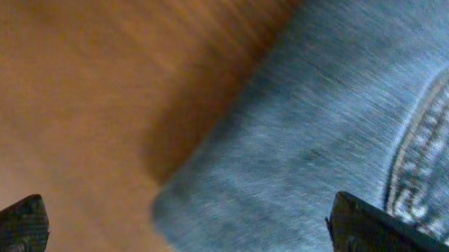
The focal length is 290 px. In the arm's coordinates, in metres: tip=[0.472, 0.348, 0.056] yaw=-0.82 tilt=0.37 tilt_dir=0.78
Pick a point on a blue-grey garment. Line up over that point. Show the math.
Blue-grey garment: pixel (351, 119)
Going straight down, the gripper lands at: (190, 171)
Gap right in the image ≈ 0.067 m
Gap up in the image ≈ 0.026 m
Image right, in the arm's axes = (cos(yaw), sin(yaw)) = (cos(-0.82), sin(-0.82)) = (0.682, -0.731)
Image up, in the arm's axes = (-sin(yaw), cos(yaw)) = (0.731, 0.682)
Move = gap right · image right + gap up · image up = 0.067 · (0.682, -0.731) + 0.026 · (0.731, 0.682) = (0.065, -0.031) m
Goal = tip + move = (0.472, 0.348) + (0.065, -0.031) = (0.537, 0.317) m
Distance to move = √(0.065² + (-0.031)²) = 0.072 m
Lined up already (within 0.02 m)? 0.072 ≥ 0.02, so no
